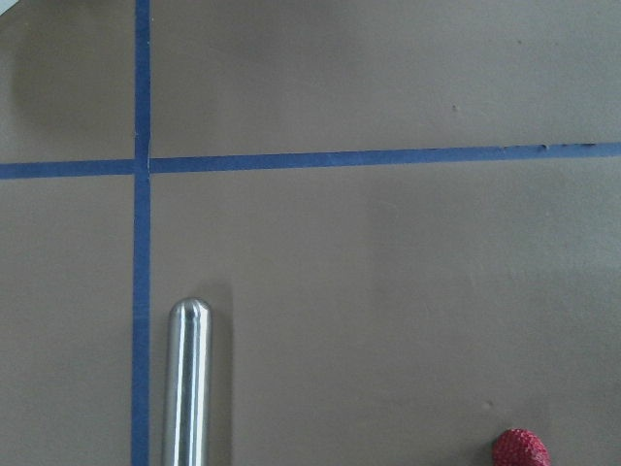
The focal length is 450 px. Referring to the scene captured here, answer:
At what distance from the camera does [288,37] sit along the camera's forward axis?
30.0 cm

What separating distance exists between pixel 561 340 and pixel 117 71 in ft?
1.074

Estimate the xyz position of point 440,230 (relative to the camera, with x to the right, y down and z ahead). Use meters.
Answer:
(0.082, -0.003, 0.287)

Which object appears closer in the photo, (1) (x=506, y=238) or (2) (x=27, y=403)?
(2) (x=27, y=403)

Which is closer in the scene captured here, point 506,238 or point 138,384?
point 138,384

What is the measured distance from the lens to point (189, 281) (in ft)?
0.884

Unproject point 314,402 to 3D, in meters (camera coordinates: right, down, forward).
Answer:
(0.002, 0.097, 0.264)

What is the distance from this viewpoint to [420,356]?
27.3cm

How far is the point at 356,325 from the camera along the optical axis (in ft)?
0.897

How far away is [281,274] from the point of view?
0.275 metres

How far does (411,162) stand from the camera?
29.3 cm

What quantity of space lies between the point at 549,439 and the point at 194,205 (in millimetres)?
258

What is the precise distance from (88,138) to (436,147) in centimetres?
22.0

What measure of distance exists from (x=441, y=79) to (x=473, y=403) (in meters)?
0.209

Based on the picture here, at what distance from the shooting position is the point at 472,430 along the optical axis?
10.57 inches

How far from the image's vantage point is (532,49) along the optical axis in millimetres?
314

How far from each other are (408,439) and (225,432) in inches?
4.20

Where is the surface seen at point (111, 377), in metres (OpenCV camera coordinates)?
(-0.114, 0.081, 0.257)

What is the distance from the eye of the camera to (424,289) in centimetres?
28.0

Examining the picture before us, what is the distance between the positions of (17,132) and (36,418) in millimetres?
169

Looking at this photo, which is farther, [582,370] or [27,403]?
[582,370]
